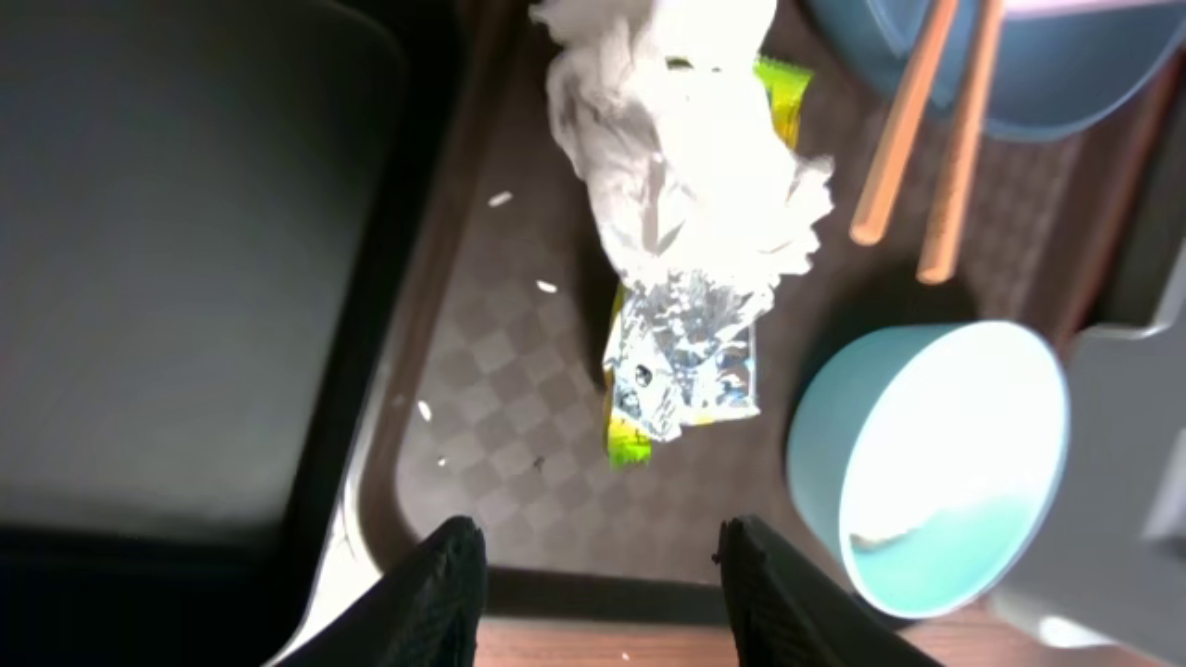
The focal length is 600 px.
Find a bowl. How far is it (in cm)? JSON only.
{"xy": [933, 417], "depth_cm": 26.5}
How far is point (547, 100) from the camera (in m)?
0.186
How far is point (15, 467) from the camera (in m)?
0.154
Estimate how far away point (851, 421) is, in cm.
21.5
